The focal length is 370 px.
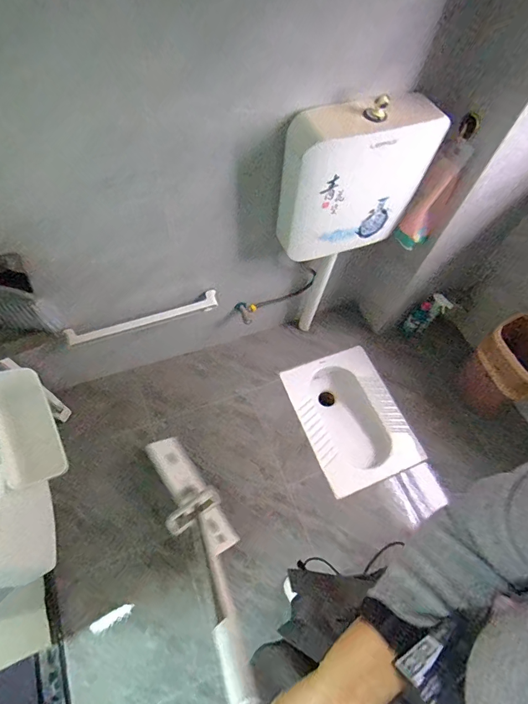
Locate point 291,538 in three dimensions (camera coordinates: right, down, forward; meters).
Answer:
(0.092, 0.627, 1.240)

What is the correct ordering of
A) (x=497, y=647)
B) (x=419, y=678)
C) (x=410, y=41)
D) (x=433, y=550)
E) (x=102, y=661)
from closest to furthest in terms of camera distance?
(x=497, y=647)
(x=419, y=678)
(x=433, y=550)
(x=410, y=41)
(x=102, y=661)

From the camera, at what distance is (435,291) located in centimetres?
148.7

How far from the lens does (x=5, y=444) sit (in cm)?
64.6

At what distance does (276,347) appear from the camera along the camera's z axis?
5.405ft

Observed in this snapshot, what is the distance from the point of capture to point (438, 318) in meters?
1.569

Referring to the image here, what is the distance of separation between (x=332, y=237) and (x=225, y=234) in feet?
1.091

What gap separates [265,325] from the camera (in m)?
1.591

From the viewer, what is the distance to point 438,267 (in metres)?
1.404

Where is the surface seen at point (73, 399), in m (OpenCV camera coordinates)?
(-0.705, 0.178, 1.365)

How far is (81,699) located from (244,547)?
0.568m

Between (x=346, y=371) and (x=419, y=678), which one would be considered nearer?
(x=419, y=678)

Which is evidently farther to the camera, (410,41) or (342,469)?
(342,469)

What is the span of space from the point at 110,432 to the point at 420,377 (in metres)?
1.322

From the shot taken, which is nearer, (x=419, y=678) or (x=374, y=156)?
(x=419, y=678)

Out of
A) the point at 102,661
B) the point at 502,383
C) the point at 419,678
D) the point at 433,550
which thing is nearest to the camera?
the point at 419,678

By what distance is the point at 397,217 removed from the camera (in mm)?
1105

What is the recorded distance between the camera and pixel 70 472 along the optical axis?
4.137ft

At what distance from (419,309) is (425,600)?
138.5 centimetres

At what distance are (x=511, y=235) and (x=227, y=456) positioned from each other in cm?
123.4

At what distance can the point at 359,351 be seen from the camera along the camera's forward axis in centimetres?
162.8

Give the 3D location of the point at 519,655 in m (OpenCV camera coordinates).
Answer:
(0.156, 0.185, 0.224)

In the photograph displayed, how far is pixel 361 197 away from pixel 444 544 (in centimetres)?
86.7
